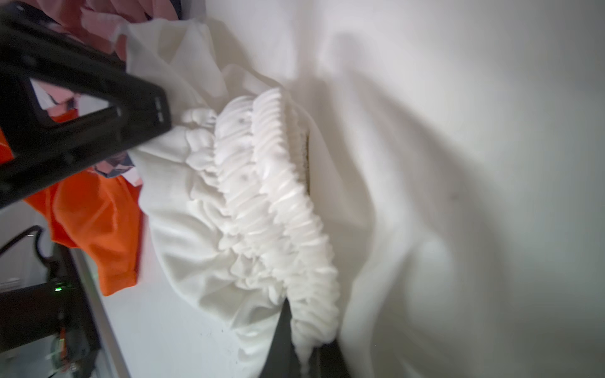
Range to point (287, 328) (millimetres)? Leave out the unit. 73
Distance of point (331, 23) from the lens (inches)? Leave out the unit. 3.5
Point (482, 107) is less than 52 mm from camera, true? no
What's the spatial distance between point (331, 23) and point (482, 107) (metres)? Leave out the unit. 0.065
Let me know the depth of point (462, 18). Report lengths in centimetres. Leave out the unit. 7.1
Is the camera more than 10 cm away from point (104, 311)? yes
